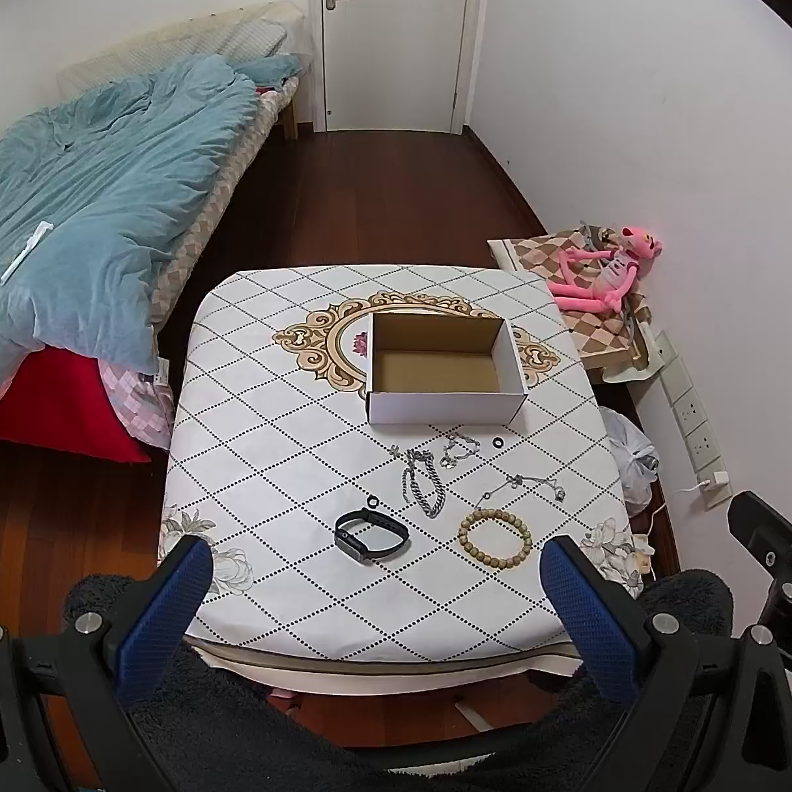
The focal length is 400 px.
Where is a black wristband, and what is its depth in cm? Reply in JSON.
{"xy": [346, 542], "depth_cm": 38.8}
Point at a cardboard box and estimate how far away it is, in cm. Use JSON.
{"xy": [434, 368], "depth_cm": 52.6}
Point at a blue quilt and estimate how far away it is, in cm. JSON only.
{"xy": [118, 165], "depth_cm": 65.8}
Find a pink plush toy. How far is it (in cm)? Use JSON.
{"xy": [607, 292], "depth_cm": 85.2}
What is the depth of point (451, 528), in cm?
42.3
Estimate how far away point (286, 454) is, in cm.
46.2
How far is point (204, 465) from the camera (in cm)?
45.1
